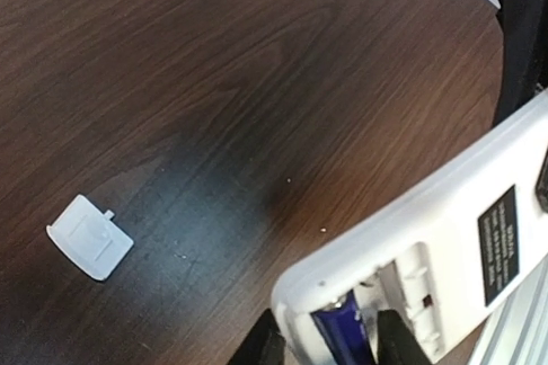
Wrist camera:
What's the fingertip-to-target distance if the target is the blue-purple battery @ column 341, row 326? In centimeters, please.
2.7 cm
